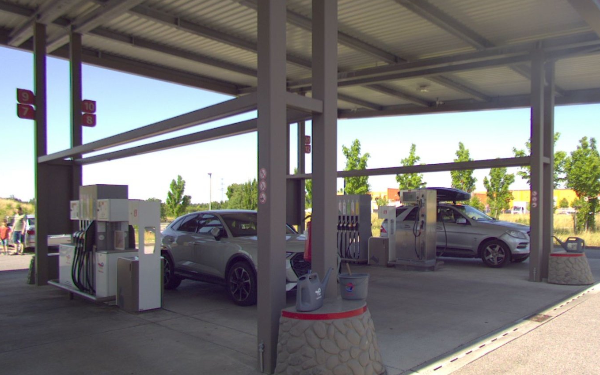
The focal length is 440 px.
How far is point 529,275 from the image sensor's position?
372 inches

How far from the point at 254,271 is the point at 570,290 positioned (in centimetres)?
578

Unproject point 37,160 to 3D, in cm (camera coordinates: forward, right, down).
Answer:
(993, -560, -56)

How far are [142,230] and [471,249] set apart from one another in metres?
8.57

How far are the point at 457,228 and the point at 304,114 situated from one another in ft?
28.1

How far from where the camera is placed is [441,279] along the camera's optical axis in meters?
9.23

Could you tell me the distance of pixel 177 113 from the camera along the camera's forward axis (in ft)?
17.2

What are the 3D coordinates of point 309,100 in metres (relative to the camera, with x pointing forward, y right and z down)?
(4.31, 0.10, -0.81)

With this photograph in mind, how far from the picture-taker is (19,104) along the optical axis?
9821 millimetres

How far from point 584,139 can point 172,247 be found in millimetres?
24330

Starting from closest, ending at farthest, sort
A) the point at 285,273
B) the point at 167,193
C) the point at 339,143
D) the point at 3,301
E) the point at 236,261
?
1. the point at 339,143
2. the point at 285,273
3. the point at 236,261
4. the point at 3,301
5. the point at 167,193

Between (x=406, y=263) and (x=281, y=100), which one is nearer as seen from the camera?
(x=281, y=100)

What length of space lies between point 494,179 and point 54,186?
94.7 ft

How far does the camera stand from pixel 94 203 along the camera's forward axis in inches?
308

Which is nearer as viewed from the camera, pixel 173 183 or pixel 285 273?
pixel 285 273

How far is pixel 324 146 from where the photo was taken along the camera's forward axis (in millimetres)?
4414

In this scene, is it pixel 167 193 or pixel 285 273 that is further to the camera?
pixel 167 193

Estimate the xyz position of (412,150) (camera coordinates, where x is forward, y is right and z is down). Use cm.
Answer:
(3202, 828, -264)

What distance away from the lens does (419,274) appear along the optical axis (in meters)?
10.3

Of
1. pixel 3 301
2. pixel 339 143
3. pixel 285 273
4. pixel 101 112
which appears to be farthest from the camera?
pixel 101 112

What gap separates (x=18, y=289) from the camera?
962 centimetres

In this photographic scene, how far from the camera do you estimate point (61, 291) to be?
29.9 ft

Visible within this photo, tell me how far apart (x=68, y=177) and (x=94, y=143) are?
3.82 m
